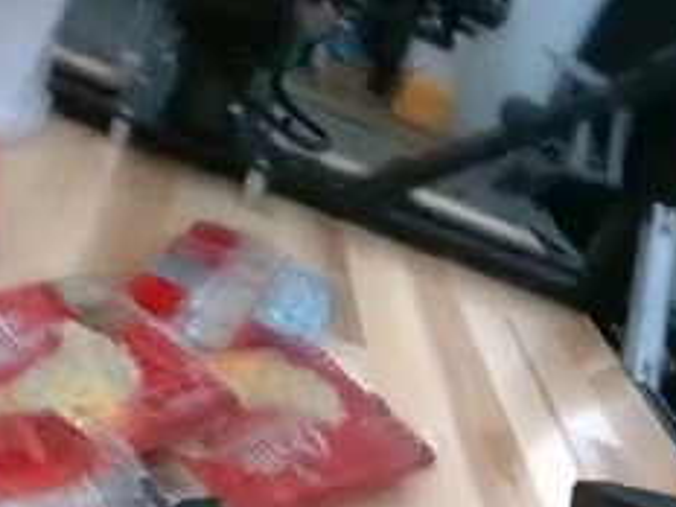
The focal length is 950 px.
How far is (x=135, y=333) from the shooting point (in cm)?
41.9

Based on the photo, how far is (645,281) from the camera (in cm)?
77.1

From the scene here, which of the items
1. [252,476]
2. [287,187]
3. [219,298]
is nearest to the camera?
[252,476]

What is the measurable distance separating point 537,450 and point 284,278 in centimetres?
18.7

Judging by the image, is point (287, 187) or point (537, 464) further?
point (287, 187)

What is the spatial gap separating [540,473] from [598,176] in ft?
1.192

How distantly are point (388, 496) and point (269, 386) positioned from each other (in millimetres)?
75

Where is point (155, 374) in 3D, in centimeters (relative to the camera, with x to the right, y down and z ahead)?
(-7.7, 5.2, 39.5)

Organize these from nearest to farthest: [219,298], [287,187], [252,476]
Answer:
[252,476], [219,298], [287,187]

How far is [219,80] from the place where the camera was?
0.725 metres

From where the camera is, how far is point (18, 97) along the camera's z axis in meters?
0.613

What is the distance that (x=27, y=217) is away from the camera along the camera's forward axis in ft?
1.754

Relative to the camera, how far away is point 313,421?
42.4 cm

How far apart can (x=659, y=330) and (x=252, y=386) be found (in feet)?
1.421

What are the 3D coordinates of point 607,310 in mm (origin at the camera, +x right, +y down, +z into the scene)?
(228, 50, 809)

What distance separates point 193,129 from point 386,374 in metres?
0.287

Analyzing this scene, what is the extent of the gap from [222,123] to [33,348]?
381 mm

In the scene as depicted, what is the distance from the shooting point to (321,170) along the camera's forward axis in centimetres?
77.5

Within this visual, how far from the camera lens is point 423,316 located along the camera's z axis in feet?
2.167

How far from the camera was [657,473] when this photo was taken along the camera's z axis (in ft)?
1.912

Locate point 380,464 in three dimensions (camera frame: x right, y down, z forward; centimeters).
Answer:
(1.9, 9.5, 41.7)
